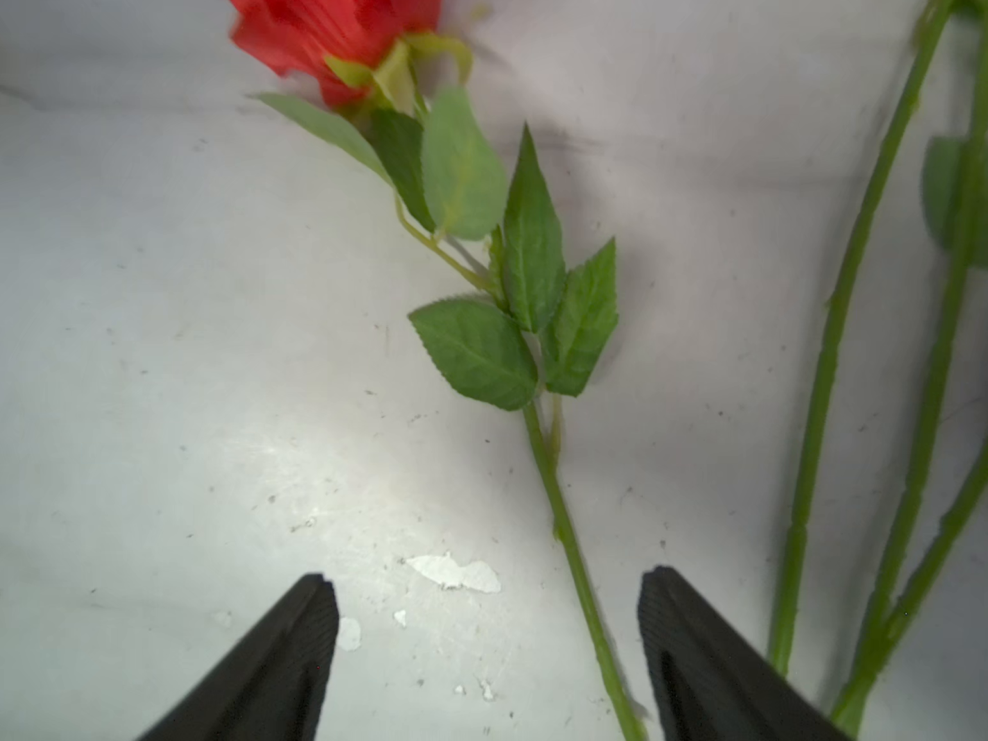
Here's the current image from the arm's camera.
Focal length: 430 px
### Which vertical rule-of-thirds line is the long green stem at (840, 303) nearer to: left or right?
a. right
b. left
a. right

### Dragging the mouse pointer from the long green stem at (840, 303) to the red rose at (309, 15) in this image, which way would it move, right or left?
a. left
b. right
a. left

### If the gripper and the red rose at (309, 15) were listed in the camera's left-to-right order, would the red rose at (309, 15) come first?
a. yes
b. no
a. yes

